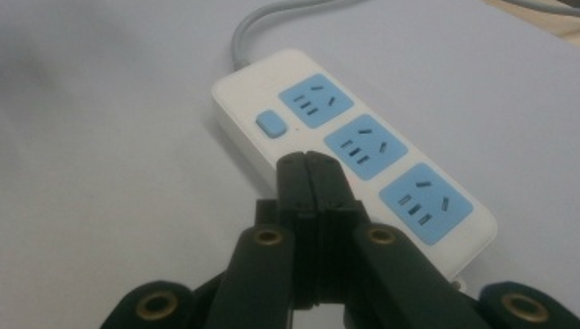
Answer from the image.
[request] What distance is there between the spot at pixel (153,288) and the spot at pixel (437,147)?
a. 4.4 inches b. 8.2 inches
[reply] b
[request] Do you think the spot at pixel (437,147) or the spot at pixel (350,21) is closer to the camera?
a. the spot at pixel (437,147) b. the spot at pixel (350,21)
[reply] a
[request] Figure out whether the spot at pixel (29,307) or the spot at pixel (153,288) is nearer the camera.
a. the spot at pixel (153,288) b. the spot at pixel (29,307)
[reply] a
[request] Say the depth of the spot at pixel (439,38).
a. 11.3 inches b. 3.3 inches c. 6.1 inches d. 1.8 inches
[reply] a
